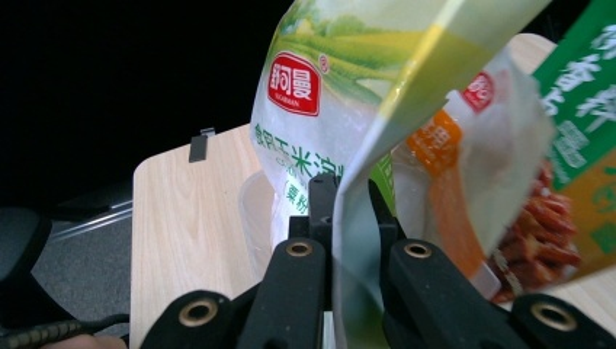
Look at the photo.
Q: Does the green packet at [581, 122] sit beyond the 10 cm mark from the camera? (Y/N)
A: Y
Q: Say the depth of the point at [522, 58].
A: The camera sees the point at [522, 58] at a depth of 43.8 cm.
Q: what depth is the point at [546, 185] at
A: The camera sees the point at [546, 185] at a depth of 20.3 cm.
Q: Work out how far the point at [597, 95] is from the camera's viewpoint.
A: The point at [597, 95] sits 19.1 cm from the camera.
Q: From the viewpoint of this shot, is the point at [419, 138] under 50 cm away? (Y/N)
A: Y
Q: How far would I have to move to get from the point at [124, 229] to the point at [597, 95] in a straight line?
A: The direct distance between the point at [124, 229] and the point at [597, 95] works out to 130.4 cm.
